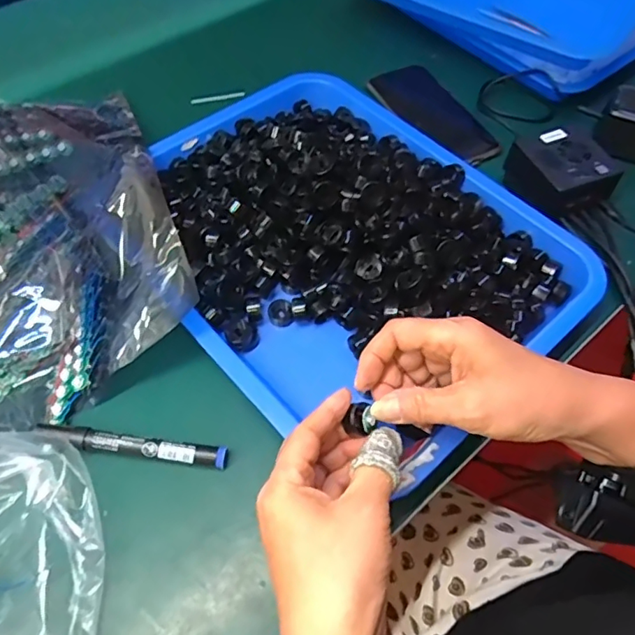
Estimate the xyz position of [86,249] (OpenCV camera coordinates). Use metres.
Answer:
(-0.191, -0.057, 0.441)

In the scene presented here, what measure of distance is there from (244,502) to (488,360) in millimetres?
191

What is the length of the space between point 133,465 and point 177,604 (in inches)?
3.70

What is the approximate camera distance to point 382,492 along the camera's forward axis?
270mm

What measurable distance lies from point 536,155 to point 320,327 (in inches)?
10.34

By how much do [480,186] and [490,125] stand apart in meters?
0.114

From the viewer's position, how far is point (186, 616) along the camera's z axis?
330 mm

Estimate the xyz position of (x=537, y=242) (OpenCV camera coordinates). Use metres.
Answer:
(0.195, -0.067, 0.465)

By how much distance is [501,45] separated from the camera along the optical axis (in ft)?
1.877

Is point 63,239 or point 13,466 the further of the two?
point 63,239

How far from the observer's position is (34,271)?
424 mm

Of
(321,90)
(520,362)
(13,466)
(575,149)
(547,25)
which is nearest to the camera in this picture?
(520,362)

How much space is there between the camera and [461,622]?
0.463 m

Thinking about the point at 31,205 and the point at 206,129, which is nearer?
the point at 31,205

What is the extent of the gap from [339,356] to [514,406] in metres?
0.163

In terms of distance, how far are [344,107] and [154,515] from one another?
1.382 ft

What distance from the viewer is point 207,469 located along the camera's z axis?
37.4 centimetres

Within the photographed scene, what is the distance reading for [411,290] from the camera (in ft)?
1.354

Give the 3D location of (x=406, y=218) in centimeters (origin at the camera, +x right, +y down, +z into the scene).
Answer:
(7.5, -8.4, 44.3)

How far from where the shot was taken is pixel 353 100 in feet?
1.793

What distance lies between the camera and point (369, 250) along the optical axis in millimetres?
445

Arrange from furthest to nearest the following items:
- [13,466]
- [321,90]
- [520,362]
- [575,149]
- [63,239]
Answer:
[321,90], [575,149], [63,239], [13,466], [520,362]

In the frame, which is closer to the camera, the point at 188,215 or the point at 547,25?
the point at 188,215
